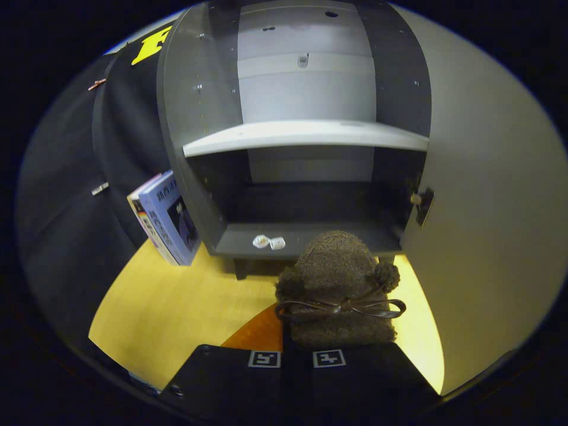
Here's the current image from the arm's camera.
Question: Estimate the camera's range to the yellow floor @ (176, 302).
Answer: 343 mm.

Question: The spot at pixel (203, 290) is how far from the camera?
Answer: 377 mm.

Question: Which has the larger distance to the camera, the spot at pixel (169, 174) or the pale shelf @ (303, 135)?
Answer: The spot at pixel (169, 174).

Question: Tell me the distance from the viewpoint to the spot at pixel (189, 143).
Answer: 241 mm.

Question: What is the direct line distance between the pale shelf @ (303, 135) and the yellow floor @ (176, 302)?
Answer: 446 mm.

